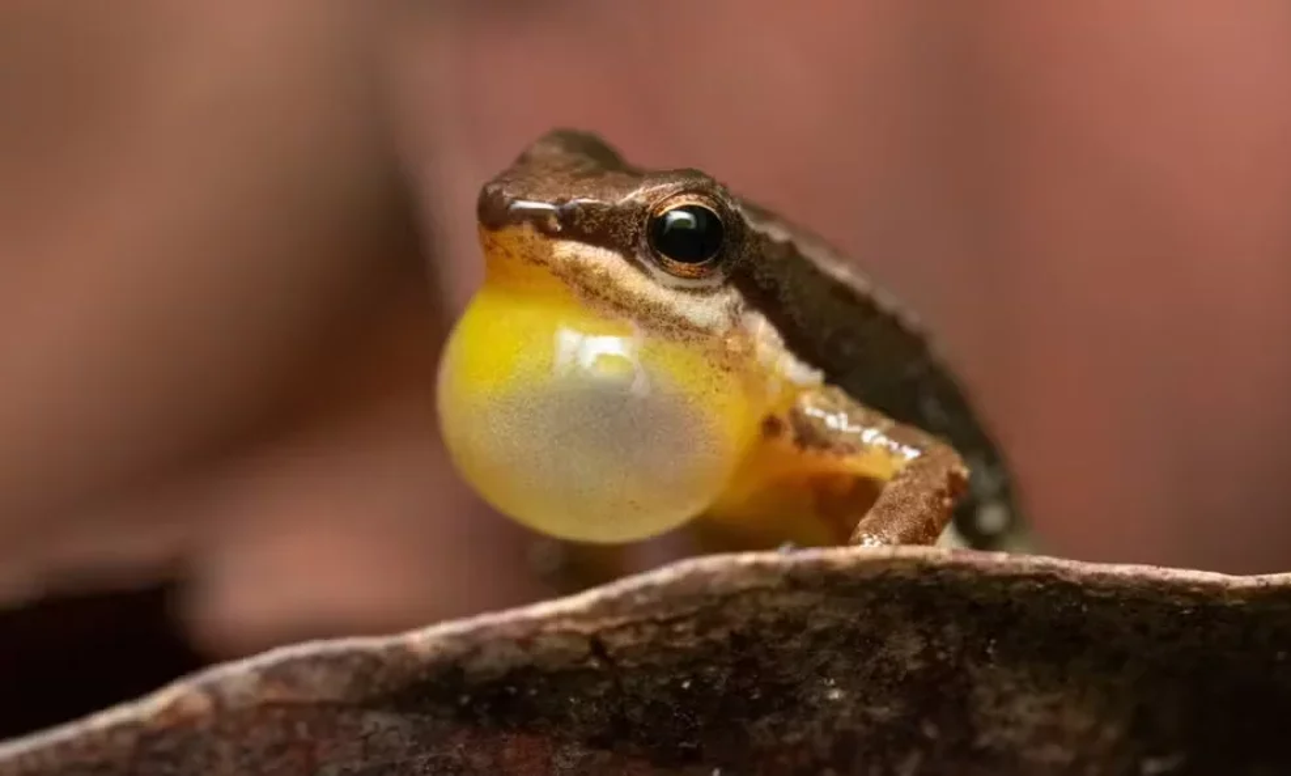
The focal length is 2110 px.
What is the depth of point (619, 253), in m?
0.06
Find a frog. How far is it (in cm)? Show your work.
Position in the image: (703, 374)
Edge pixels: (483, 285), (1016, 500)
Apparent size = √((1016 - 483)² + (500 - 285)²) = 575 px
Actual size ≈ 1.7 cm
Depth = focal length × actual size / apparent size = 2110 × 1.7 / 575 = 6.2 cm
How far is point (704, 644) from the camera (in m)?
0.05
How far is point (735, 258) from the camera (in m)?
0.06
